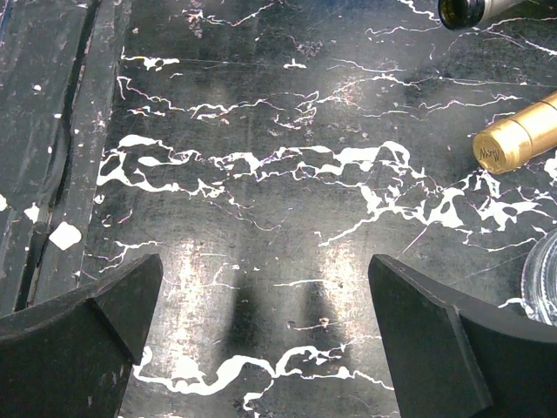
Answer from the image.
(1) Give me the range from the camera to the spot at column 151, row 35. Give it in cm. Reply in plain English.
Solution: Along the camera's viewing axis, the spot at column 151, row 35 is 28.7 cm out.
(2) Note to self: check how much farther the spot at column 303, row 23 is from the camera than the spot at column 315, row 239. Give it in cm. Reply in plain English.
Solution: Seen from the camera, the spot at column 303, row 23 lies further off than the spot at column 315, row 239 by about 3.8 cm.
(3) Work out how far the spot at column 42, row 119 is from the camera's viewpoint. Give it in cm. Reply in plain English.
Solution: Measured from the camera, the spot at column 42, row 119 is 27.6 cm away.
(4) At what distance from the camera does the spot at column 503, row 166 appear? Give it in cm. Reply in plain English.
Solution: From where the picture was taken, the spot at column 503, row 166 is about 21.5 cm away.
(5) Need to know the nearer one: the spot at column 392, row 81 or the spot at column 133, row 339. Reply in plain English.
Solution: Between the spot at column 392, row 81 and the spot at column 133, row 339, the lens is nearest to the spot at column 133, row 339.
